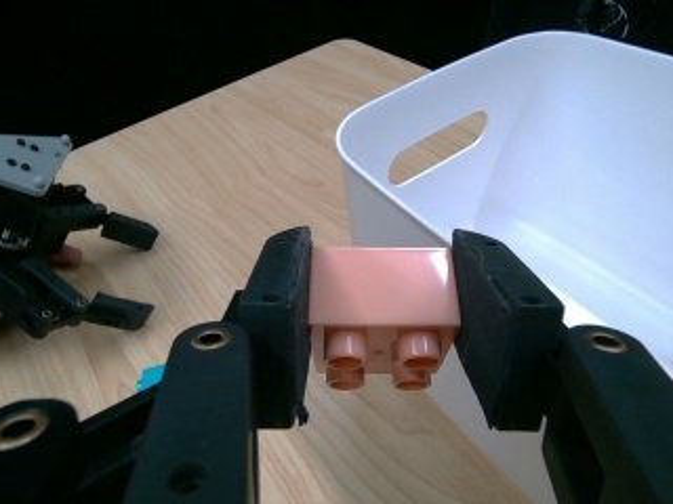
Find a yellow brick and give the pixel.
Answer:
The camera can't see the yellow brick from here.
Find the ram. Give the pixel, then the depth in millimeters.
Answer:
No ram in view, so I can't say.
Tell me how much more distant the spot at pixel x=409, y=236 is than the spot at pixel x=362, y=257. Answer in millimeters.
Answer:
It's 72 mm farther away.
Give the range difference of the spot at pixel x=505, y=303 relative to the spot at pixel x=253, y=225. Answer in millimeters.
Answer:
Around -319 mm, I think.
